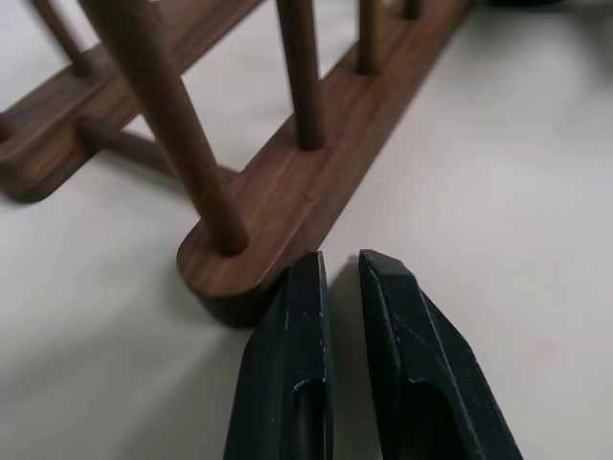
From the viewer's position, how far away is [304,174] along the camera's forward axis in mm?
101

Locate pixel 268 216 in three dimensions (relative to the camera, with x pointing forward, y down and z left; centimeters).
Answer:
(9.4, -0.4, 0.9)

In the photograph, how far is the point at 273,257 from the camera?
87 mm

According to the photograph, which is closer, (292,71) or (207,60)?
(292,71)

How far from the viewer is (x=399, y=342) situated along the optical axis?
0.210 ft

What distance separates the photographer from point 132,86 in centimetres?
5.7

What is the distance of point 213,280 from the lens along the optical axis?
0.09 meters

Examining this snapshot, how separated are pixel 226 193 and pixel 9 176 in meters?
0.09

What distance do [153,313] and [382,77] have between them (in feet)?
0.33

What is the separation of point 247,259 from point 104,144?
8.1cm

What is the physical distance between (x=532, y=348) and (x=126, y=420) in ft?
0.31

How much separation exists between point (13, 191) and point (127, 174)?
3.6cm

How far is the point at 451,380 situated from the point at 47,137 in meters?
0.14

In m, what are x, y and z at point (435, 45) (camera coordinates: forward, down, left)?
(0.141, -0.070, -0.048)

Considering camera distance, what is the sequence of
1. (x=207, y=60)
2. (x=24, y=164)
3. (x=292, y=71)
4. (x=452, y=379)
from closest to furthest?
(x=452, y=379) → (x=292, y=71) → (x=24, y=164) → (x=207, y=60)

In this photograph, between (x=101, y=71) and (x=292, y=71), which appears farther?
(x=101, y=71)

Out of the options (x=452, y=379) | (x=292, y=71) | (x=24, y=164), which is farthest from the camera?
(x=24, y=164)

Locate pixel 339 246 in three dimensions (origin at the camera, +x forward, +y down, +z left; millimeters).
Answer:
(108, 4, -9)

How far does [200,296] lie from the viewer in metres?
0.09

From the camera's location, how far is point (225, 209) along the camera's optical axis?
0.08 m

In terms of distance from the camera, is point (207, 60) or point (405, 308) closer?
point (405, 308)

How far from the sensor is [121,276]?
0.10m

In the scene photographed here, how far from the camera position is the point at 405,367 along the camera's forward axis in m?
0.06
